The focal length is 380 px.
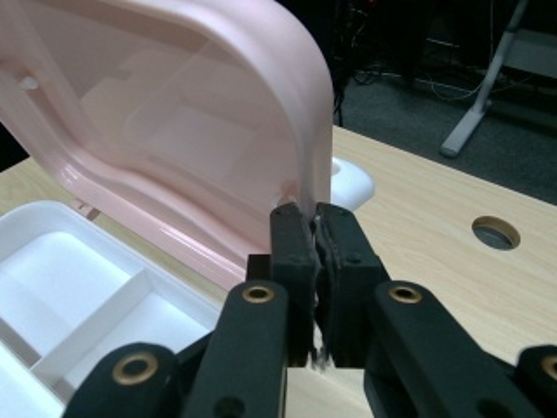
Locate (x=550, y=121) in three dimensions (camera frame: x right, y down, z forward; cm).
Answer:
(120.4, -38.9, 167.3)

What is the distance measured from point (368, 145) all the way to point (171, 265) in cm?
35.8

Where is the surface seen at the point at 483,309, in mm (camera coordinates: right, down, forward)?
(188, 92, 348)

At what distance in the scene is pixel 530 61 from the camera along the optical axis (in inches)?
59.89

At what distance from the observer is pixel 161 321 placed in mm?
223

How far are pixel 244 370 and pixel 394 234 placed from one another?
0.381 m

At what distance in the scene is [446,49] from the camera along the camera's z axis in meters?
2.012

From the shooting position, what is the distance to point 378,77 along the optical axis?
6.383 feet

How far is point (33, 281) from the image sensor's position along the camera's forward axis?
239 mm

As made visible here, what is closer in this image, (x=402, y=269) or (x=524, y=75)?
(x=402, y=269)

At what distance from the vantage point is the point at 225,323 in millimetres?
62

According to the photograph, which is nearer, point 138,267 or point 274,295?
point 274,295

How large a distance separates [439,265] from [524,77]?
1882 mm

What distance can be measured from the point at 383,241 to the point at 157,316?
10.17 inches

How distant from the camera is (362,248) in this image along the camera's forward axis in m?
0.083

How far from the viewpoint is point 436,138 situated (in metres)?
1.576

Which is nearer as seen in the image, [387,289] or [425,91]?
[387,289]

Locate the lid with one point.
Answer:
[167, 114]
